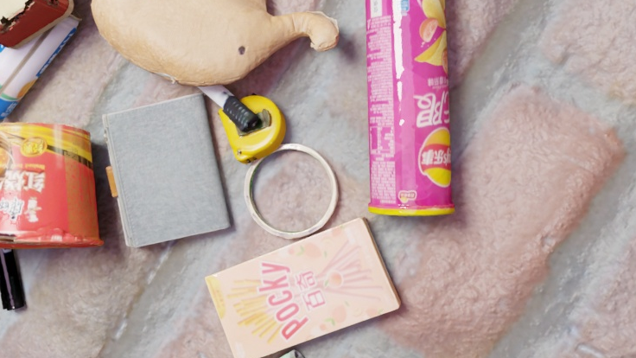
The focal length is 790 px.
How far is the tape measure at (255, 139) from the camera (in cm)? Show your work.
Endpoints: (243, 97), (267, 155)
Real span ≈ 5.8 cm
Span in pixels = √((267 − 243)² + (155 − 97)²) = 63 px
Distance = focal length × real span / span in pixels = 790 × 5.8 / 63 = 72.7 cm
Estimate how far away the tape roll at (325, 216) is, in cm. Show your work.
Endpoints: (293, 142), (293, 239)
Real span ≈ 8.9 cm
Span in pixels = 239 − 142 = 97 px
Distance = focal length × real span / span in pixels = 790 × 8.9 / 97 = 72.5 cm
